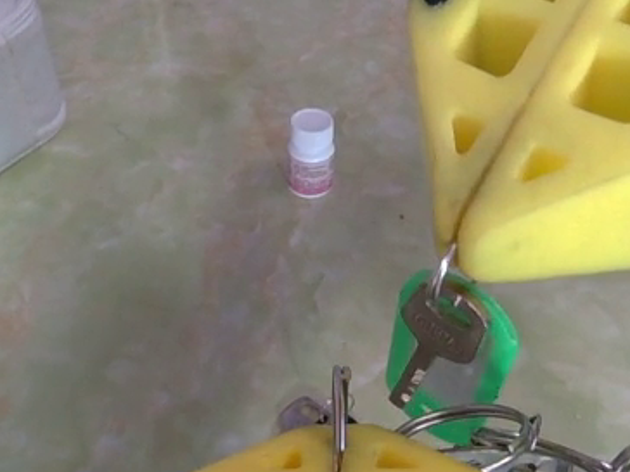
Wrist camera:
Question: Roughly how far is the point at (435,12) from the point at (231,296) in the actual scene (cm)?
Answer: 28.6 cm

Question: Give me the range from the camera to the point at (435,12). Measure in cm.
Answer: 10.0 cm

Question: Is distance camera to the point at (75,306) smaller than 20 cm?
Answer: nope

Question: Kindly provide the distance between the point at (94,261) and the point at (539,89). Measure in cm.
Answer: 33.4 cm

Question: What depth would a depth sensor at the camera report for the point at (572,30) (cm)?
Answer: 9.0 cm

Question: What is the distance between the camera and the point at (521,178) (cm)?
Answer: 9.0 cm

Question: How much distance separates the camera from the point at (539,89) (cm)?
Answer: 9.0 cm

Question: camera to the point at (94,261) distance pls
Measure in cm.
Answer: 38.5 cm

